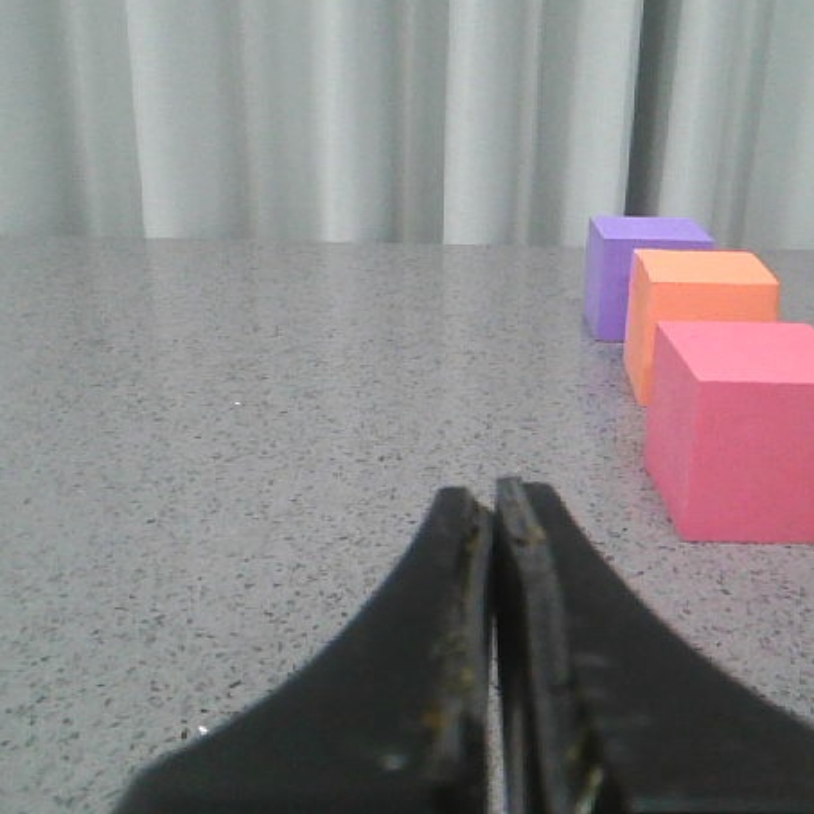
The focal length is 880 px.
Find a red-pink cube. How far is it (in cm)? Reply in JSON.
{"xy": [762, 410], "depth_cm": 28.8}
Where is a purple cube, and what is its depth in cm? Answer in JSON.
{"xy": [615, 234], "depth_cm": 48.9}
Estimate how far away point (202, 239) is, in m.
0.69
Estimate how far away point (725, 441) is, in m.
0.29
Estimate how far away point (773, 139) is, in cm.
72.8
